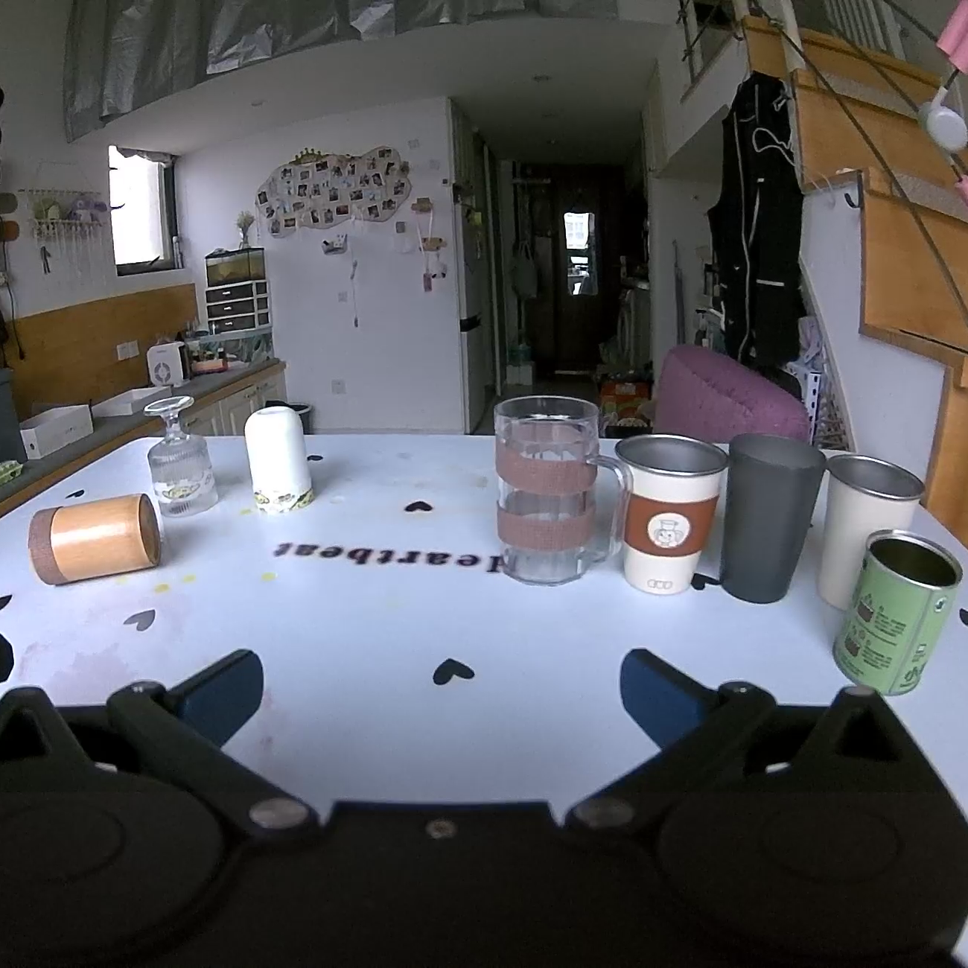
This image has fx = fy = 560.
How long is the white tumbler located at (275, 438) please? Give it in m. 0.103m
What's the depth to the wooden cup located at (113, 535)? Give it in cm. 40.0cm
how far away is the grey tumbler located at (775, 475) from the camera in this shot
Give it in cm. 30.6cm
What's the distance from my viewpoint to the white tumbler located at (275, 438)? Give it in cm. 50.9cm
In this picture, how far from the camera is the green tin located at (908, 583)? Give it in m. 0.220m
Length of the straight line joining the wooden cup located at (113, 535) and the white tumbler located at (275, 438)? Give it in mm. 180mm
